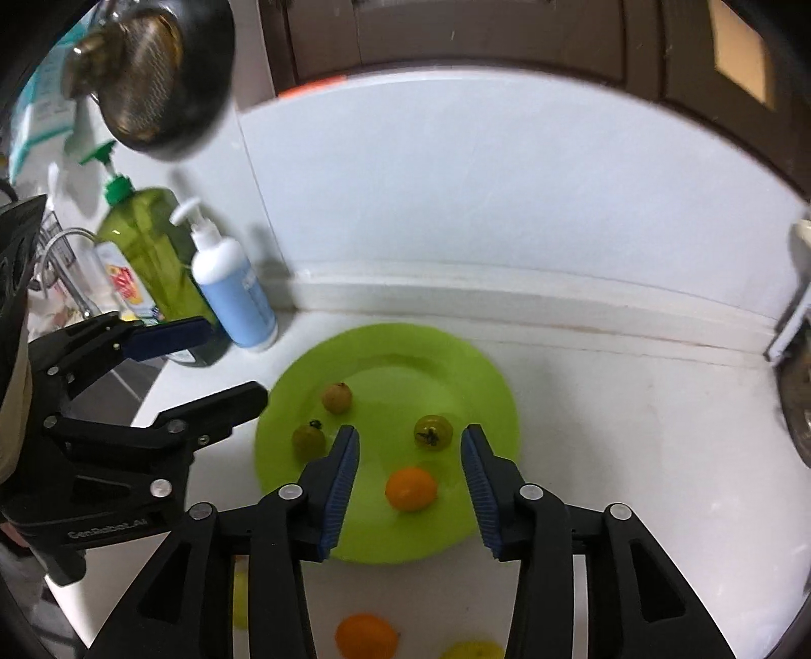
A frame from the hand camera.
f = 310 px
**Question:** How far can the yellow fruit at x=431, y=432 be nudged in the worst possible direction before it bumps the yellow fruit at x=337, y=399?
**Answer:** 0.063 metres

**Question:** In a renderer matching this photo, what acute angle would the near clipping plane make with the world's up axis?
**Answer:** 45 deg

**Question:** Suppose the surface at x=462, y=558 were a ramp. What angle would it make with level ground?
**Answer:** 0 deg

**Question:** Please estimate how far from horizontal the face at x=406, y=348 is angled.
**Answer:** 20 deg

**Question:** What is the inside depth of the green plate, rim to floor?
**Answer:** 0.016 metres

